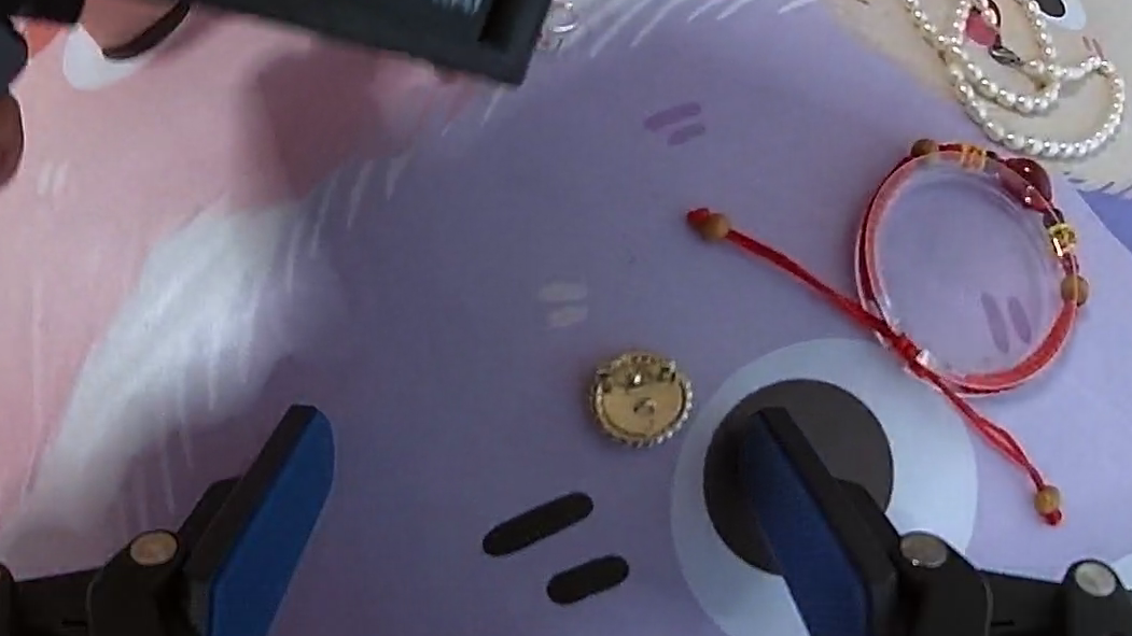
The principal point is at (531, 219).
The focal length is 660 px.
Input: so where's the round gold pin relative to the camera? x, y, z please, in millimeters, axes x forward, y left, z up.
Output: (123, -19, -31)
